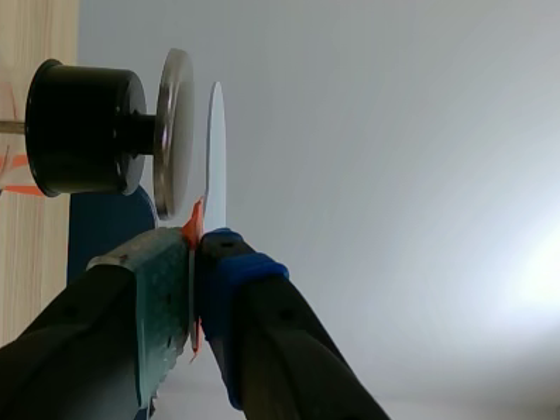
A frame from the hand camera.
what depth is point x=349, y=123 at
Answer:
121.4 cm.
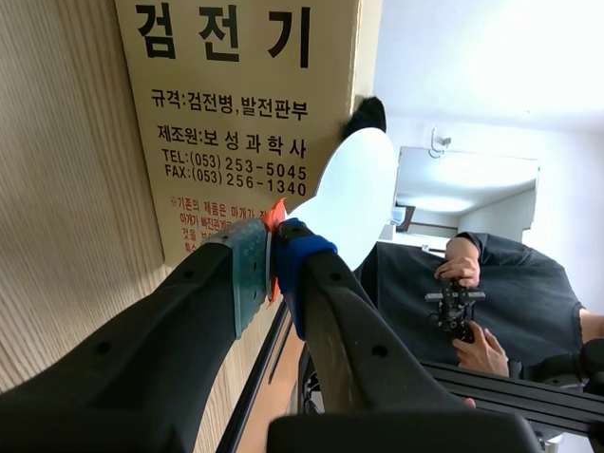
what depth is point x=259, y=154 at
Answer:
16.7 cm.
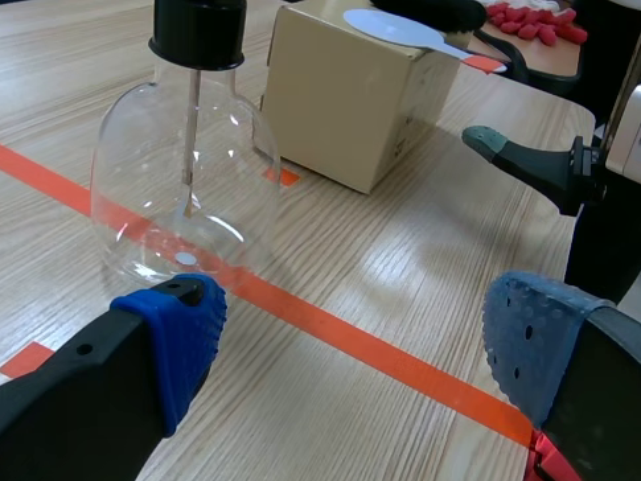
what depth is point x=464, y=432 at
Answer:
23.7 cm.
